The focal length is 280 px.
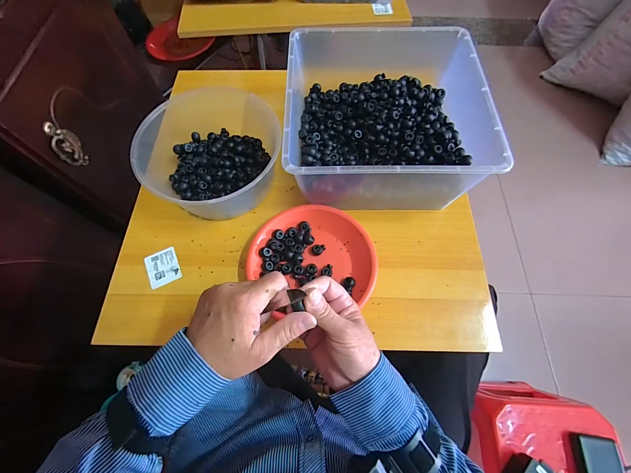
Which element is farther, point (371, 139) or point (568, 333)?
point (568, 333)

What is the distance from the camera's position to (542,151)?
4.290 ft

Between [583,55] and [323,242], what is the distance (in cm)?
132.5

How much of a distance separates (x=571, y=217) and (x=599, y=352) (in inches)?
20.79

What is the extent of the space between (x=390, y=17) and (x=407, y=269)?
0.667 m

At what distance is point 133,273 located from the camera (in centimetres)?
46.0

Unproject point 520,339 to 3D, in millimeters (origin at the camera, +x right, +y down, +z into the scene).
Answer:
(638, 319, 882)

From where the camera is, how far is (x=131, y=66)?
0.610 m

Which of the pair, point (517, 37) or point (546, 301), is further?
point (517, 37)

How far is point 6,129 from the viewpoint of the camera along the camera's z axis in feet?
1.308

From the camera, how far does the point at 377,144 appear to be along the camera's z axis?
1.628ft

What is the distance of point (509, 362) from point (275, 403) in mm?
832

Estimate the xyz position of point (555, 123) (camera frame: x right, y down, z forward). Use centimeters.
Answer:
(104.9, -49.6, 124.1)

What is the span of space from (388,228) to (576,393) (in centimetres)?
116.6

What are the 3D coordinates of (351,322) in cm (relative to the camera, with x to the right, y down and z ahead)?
(3.8, 9.1, 29.9)

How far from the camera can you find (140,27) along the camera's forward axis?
1.230 metres

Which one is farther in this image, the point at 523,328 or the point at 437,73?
the point at 523,328

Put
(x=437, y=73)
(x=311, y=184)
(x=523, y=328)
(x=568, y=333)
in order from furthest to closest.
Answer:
(x=568, y=333), (x=523, y=328), (x=437, y=73), (x=311, y=184)

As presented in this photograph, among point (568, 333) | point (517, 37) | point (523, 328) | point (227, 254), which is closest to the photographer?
point (227, 254)

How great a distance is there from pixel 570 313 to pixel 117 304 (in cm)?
147.0

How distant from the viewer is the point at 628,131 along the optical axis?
0.967 metres

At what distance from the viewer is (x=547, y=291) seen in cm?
128.3

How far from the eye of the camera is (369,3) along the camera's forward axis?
72.5 centimetres
